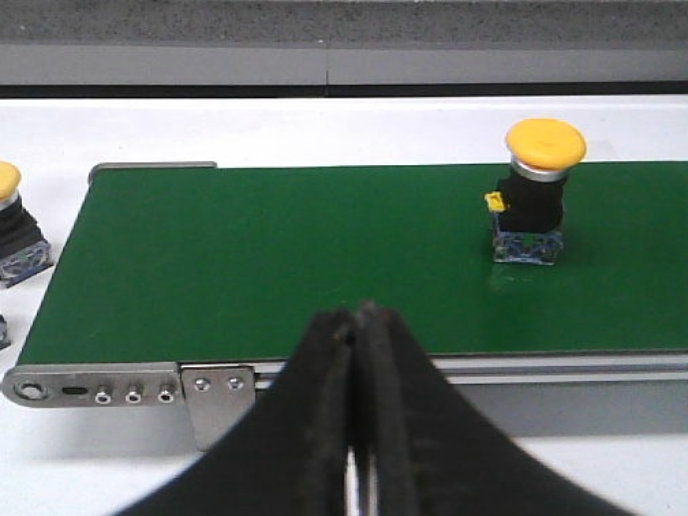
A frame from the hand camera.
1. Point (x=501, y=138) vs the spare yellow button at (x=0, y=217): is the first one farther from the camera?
Yep
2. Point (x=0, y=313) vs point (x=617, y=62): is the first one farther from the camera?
Nope
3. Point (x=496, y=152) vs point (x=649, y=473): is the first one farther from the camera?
Yep
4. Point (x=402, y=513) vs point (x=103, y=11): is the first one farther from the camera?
Nope
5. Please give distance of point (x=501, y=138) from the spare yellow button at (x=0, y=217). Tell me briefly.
Close to 38.2 centimeters.
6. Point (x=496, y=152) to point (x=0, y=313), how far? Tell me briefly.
That's roughly 37.9 centimeters.
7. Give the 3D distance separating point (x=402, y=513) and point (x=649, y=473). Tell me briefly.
They're about 33.5 centimeters apart.
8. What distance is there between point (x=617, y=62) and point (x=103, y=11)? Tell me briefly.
Somewhere around 45.3 centimeters.
